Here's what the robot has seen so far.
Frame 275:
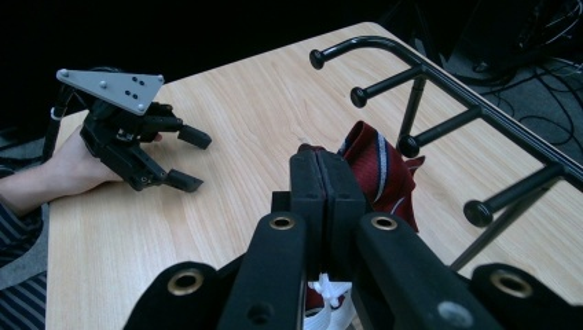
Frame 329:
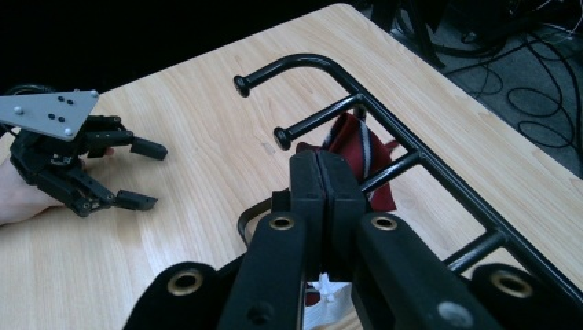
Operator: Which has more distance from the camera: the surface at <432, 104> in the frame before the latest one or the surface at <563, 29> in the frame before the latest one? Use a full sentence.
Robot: Looking at the surface at <563, 29> in the frame before the latest one and the surface at <432, 104> in the frame before the latest one, the one further back is the surface at <563, 29> in the frame before the latest one.
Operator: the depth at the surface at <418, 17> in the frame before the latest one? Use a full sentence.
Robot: The estimated depth of the surface at <418, 17> in the frame before the latest one from the camera is 127 cm.
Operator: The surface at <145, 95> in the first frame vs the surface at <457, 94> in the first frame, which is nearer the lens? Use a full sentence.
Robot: Comparing how far the surface at <145, 95> in the first frame and the surface at <457, 94> in the first frame are from the camera, the nearer is the surface at <457, 94> in the first frame.
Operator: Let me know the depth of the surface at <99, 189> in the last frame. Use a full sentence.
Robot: Looking through the camera, the surface at <99, 189> in the last frame is about 30 cm away.
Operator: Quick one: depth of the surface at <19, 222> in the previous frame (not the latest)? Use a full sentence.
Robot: The camera depth at the surface at <19, 222> in the previous frame (not the latest) is 34 cm.
